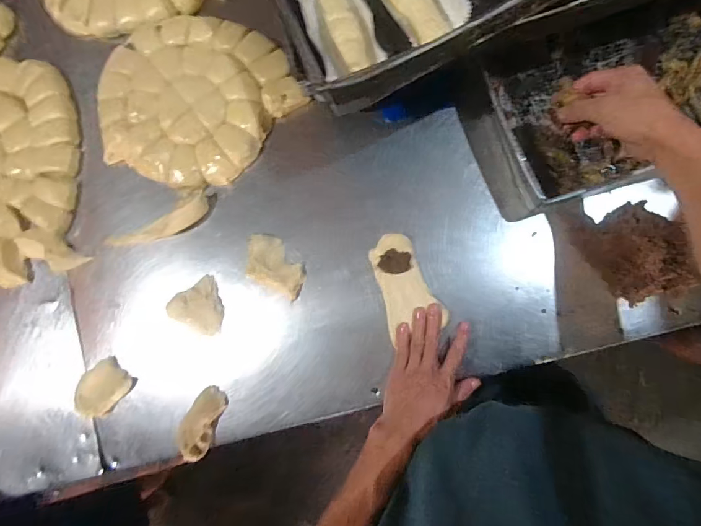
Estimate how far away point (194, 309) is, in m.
0.564
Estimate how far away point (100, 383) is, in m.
0.555
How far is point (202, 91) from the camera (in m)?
0.560
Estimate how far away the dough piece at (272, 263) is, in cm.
55.3
